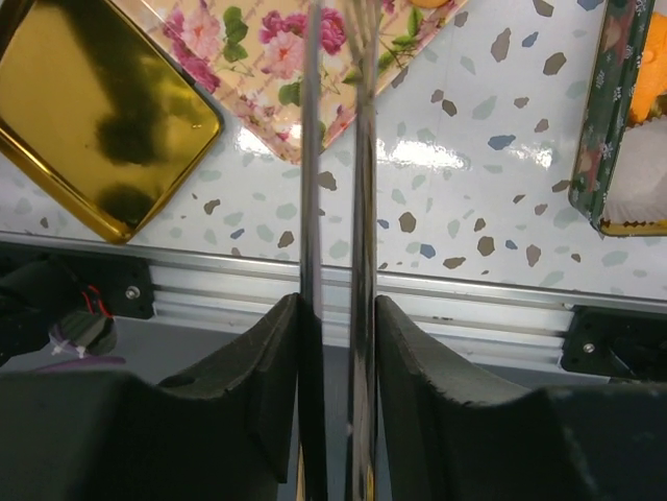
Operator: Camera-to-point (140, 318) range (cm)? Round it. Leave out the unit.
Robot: 43
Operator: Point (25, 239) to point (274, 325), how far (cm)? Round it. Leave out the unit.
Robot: 43
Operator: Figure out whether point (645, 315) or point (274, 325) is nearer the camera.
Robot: point (274, 325)
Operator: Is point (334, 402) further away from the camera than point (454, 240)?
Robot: Yes.
